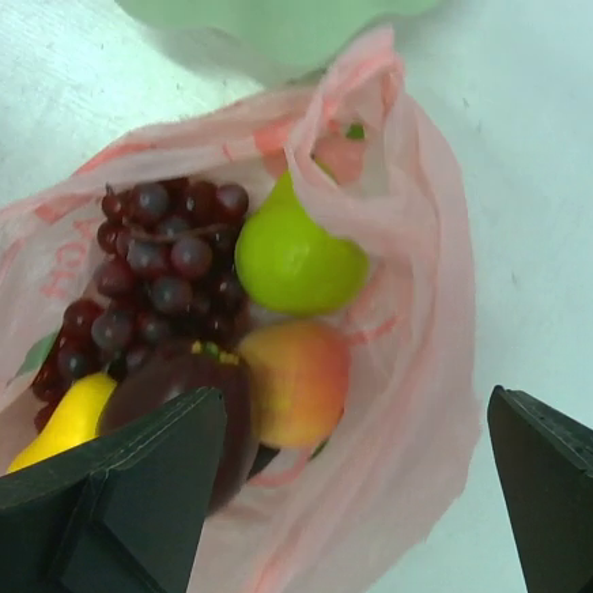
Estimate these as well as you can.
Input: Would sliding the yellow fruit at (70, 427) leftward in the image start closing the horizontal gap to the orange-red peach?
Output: no
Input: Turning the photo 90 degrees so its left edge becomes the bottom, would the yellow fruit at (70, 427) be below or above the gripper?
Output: below
